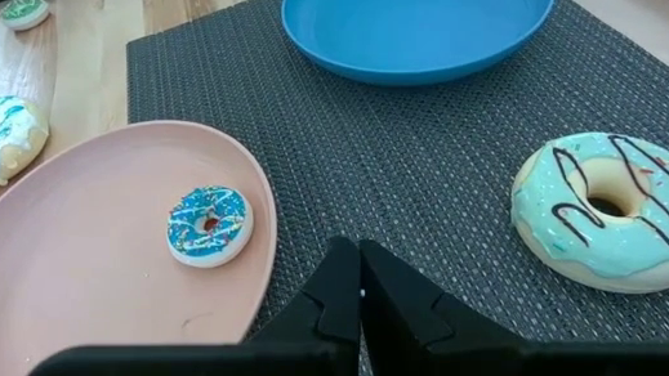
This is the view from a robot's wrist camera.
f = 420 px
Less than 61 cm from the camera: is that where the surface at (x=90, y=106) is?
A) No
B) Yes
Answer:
B) Yes
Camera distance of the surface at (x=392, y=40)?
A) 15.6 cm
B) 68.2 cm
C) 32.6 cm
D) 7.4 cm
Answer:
C) 32.6 cm
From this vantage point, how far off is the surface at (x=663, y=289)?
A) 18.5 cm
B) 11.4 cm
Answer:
A) 18.5 cm
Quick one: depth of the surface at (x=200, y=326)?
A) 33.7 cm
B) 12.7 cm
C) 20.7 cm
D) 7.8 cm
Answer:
C) 20.7 cm
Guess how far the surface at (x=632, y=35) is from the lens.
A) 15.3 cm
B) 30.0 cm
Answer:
B) 30.0 cm
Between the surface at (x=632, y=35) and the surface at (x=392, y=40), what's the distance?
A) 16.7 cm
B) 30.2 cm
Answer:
A) 16.7 cm
